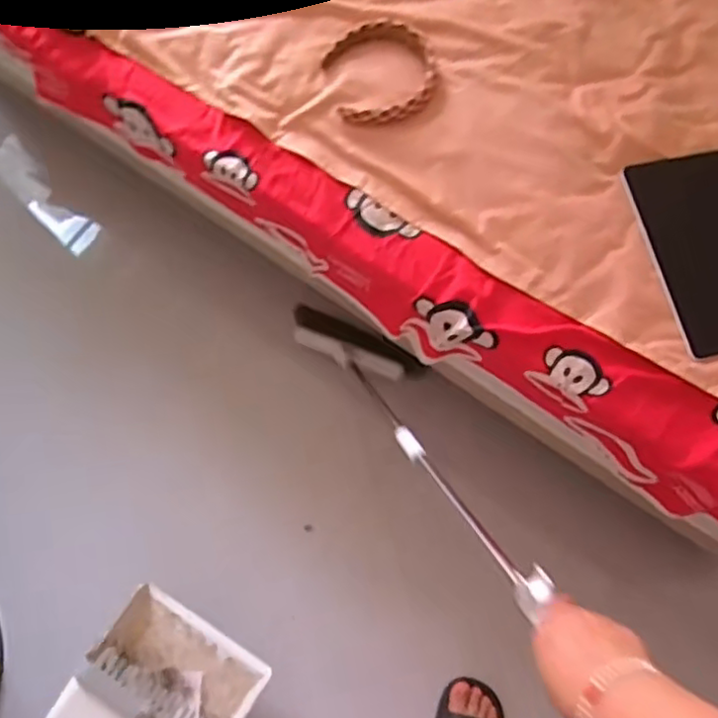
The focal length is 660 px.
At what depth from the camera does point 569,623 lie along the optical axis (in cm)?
51.3

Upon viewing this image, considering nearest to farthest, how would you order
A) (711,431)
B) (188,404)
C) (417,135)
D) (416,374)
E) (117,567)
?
(711,431)
(417,135)
(416,374)
(117,567)
(188,404)

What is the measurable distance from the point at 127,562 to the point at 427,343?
49.78 inches

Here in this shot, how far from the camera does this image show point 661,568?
1.394m

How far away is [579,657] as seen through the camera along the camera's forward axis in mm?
489

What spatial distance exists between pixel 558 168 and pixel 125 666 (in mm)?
976

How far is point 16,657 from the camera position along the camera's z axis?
1.600 meters

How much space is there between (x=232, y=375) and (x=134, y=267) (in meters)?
0.494

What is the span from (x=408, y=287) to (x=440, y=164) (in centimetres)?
17.5

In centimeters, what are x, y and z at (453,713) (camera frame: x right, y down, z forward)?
(16.1, 60.5, 112.0)

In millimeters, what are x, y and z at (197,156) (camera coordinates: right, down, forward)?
(-235, -293, 952)

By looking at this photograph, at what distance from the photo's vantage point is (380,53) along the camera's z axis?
936 mm

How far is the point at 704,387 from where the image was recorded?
0.815m

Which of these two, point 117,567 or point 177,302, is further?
point 177,302

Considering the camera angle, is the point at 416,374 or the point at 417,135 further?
the point at 416,374

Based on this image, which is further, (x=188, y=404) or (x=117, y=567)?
(x=188, y=404)

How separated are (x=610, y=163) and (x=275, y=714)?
5.499ft

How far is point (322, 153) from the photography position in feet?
3.032

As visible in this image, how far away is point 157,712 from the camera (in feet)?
3.239

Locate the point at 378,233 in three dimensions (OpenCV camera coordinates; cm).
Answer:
(2.6, -17.0, 89.4)

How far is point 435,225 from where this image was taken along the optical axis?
90.1cm

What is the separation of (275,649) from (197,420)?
71.0 centimetres

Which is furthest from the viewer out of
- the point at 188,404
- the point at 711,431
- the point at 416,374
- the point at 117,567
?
the point at 188,404
